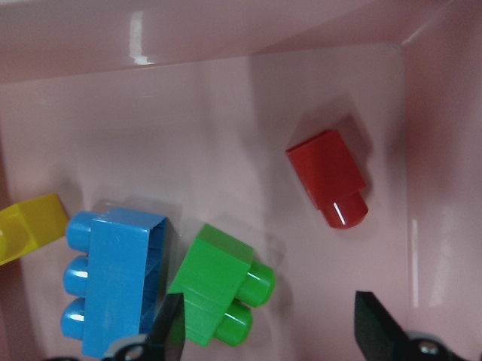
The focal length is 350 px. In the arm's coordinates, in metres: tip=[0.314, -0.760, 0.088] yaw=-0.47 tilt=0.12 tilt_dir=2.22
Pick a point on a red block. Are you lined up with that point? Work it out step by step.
Red block: pixel (321, 161)
Going straight down, the gripper lands at: (272, 256)
Error right in the picture: about 0.031 m
Error up in the picture: about 0.065 m
Picture right, in the arm's axes = (cos(yaw), sin(yaw)) = (cos(-0.47), sin(-0.47)) = (0.892, -0.453)
Picture up, in the arm's axes = (-sin(yaw), cos(yaw)) = (0.453, 0.892)
Move = error right * picture right + error up * picture up = 0.031 * (0.892, -0.453) + 0.065 * (0.453, 0.892) = (0.057, 0.044) m
Target = tip + move = (0.314, -0.760) + (0.057, 0.044) = (0.371, -0.716) m
Distance to move = sqrt(0.057^2 + 0.044^2) = 0.072 m
Lined up (within 0.02 m)? 0.072 >= 0.02, so no
